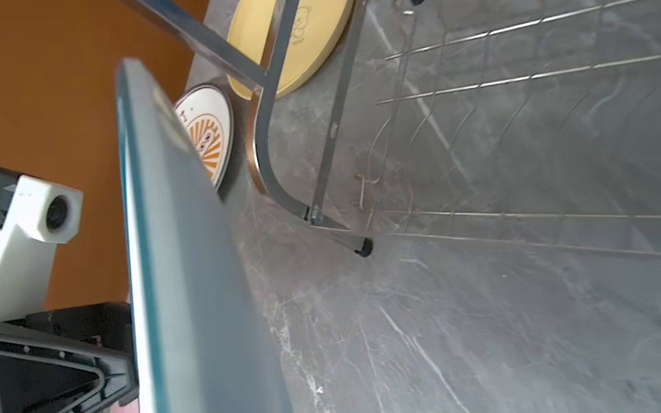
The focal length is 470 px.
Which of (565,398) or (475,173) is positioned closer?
(565,398)

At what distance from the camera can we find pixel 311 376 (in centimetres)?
42.0

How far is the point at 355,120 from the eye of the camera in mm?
481

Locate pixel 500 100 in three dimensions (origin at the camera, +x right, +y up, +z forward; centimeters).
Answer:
(13.0, 7.4, 38.8)

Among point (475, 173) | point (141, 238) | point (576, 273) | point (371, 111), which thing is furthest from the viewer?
point (371, 111)

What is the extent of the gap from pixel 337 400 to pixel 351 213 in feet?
0.527

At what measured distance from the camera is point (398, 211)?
1.363 feet

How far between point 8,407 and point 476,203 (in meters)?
0.324

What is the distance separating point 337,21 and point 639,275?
36.0 centimetres

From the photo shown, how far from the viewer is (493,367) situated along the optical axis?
32.6cm

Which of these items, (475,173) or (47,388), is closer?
(47,388)

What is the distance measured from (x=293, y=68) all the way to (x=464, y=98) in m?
0.227

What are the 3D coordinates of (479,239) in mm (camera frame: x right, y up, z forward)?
(110, -25, 361)

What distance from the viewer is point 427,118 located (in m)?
0.426

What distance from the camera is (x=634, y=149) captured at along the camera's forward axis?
31.8cm

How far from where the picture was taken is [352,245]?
41.2 centimetres

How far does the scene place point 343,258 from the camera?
0.438m

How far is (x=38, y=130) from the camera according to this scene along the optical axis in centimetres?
63.7

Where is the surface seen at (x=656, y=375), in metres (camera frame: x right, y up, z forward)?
(0.184, -0.091, 0.272)

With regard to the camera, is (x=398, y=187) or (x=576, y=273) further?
(x=398, y=187)

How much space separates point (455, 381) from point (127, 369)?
235 mm

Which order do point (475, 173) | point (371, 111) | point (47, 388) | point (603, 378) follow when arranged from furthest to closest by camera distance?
1. point (371, 111)
2. point (475, 173)
3. point (603, 378)
4. point (47, 388)

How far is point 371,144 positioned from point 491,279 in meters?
0.172
